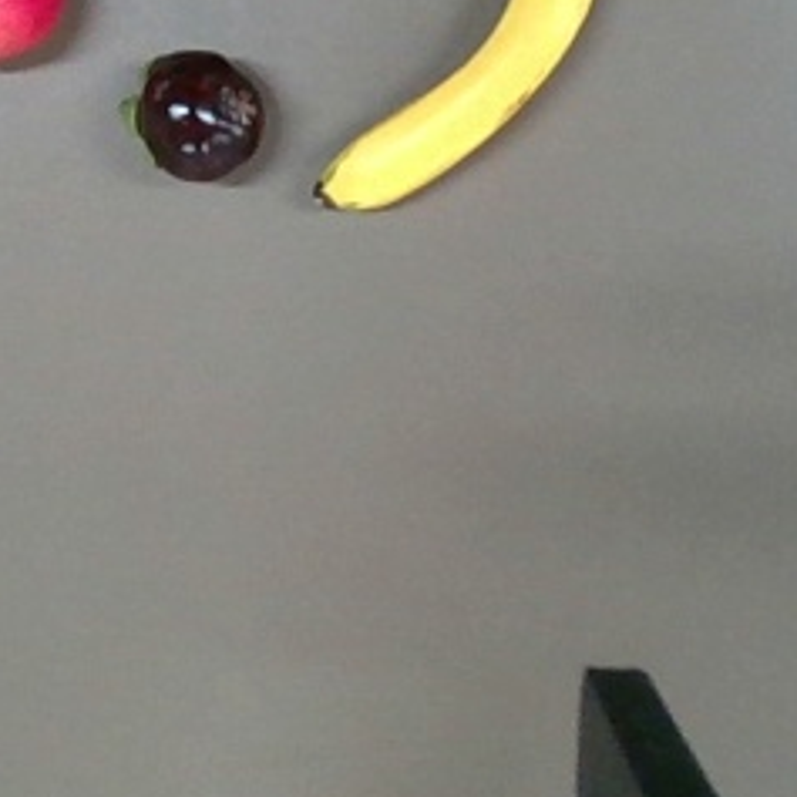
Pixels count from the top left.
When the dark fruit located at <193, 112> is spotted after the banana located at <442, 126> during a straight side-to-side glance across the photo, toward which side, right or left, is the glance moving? left
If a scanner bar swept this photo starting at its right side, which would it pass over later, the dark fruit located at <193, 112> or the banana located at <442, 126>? the dark fruit
